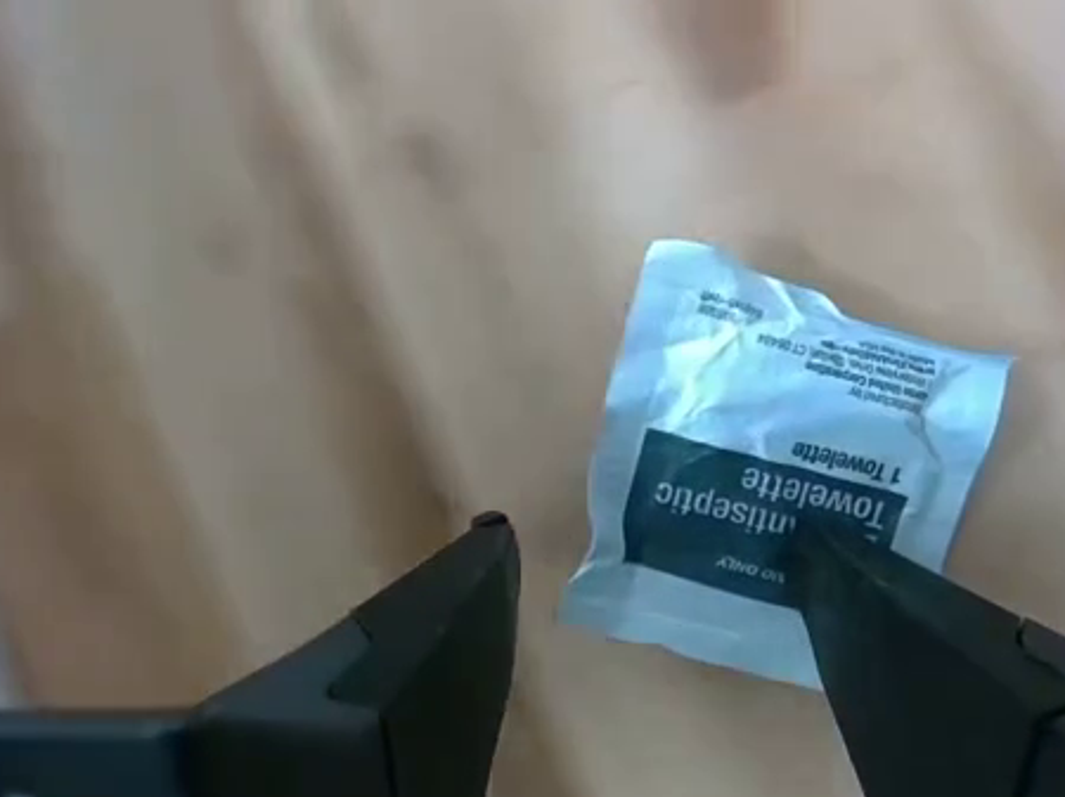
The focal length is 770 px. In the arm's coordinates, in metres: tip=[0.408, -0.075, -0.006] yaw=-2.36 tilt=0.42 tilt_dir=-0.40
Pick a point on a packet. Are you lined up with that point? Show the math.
Packet: pixel (791, 412)
Spot straight below the gripper: (681, 565)
Gap right in the image ≈ 0.015 m
Gap up in the image ≈ 0.021 m
Image right, in the arm's axes = (cos(yaw), sin(yaw)) = (cos(-2.36), sin(-2.36)) = (-0.710, -0.704)
Image up, in the arm's axes = (-sin(yaw), cos(yaw)) = (0.704, -0.710)
Move = gap right × image right + gap up × image up = 0.015 × (-0.710, -0.704) + 0.021 × (0.704, -0.710) = (0.004, -0.025) m
Target = tip + move = (0.408, -0.075) + (0.004, -0.025) = (0.412, -0.100) m
Distance to move = √(0.004² + (-0.025)²) = 0.025 m
Lined up (within 0.02 m)? 0.025 ≥ 0.02, so no
